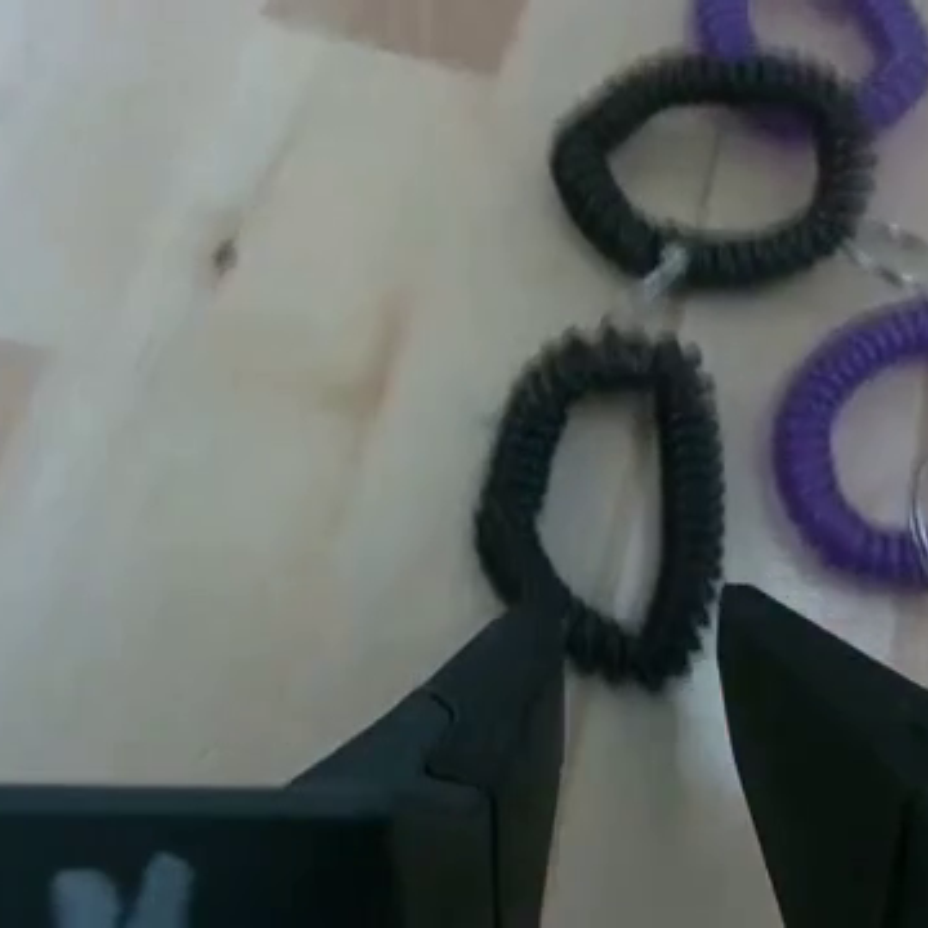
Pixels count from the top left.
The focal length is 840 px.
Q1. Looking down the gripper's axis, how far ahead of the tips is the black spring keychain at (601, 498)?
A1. Approximately 28 millimetres.

